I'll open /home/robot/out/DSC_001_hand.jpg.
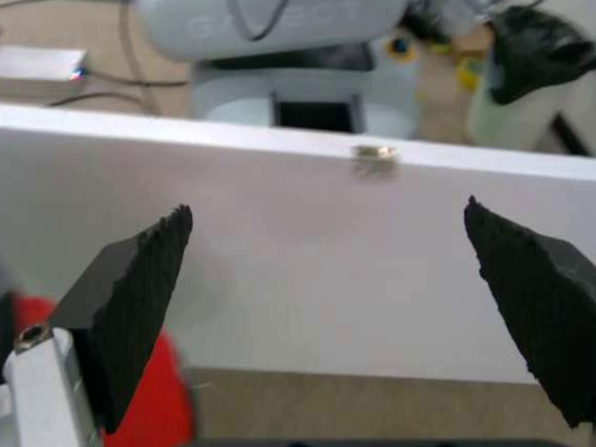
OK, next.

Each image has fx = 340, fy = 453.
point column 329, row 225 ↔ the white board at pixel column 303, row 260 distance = 6 centimeters
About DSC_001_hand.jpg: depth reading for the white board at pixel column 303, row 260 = 46 centimeters
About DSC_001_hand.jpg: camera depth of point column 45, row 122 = 34 centimeters
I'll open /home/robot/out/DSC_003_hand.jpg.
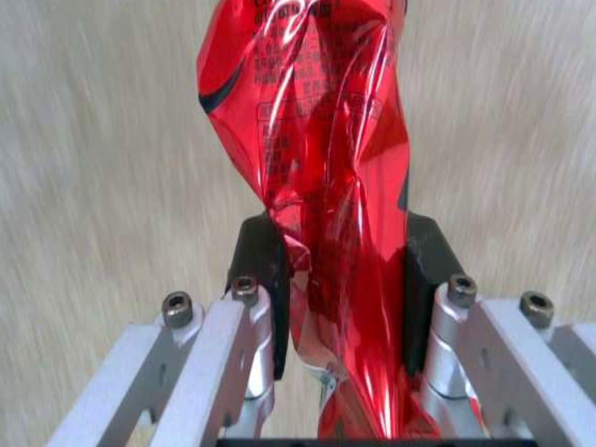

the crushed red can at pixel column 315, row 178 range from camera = 10 centimeters
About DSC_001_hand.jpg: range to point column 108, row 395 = 8 centimeters
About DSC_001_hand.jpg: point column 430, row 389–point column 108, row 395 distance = 71 centimeters
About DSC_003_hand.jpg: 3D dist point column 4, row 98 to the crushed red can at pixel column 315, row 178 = 30 centimeters
